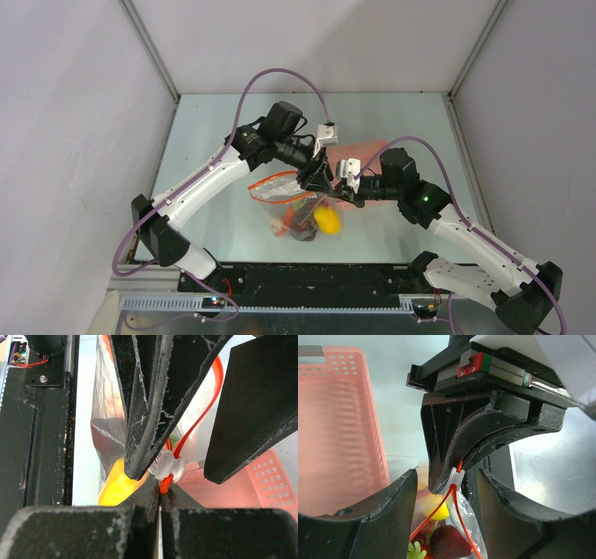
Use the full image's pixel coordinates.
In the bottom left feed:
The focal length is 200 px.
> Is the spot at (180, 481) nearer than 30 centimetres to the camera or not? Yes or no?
No.
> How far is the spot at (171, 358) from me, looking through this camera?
Approximately 5.1 centimetres.
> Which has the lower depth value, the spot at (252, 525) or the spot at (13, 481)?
The spot at (252, 525).
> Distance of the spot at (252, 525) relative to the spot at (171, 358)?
Approximately 4.2 centimetres.
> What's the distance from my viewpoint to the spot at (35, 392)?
Approximately 40.6 centimetres.
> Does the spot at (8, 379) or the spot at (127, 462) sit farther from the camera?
The spot at (8, 379).
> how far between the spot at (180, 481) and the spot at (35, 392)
Approximately 33.2 centimetres.
